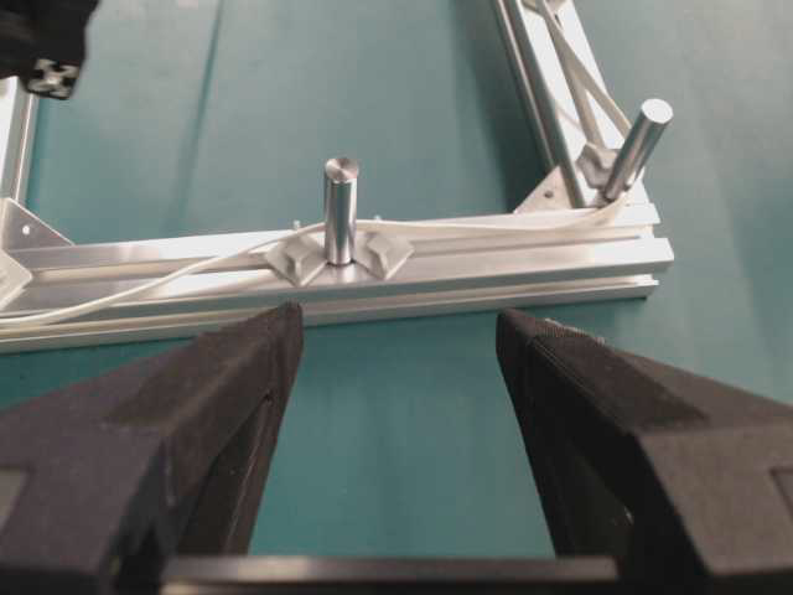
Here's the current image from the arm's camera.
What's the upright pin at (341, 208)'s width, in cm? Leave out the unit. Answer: 1.1
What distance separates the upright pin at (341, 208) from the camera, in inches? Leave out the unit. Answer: 11.3
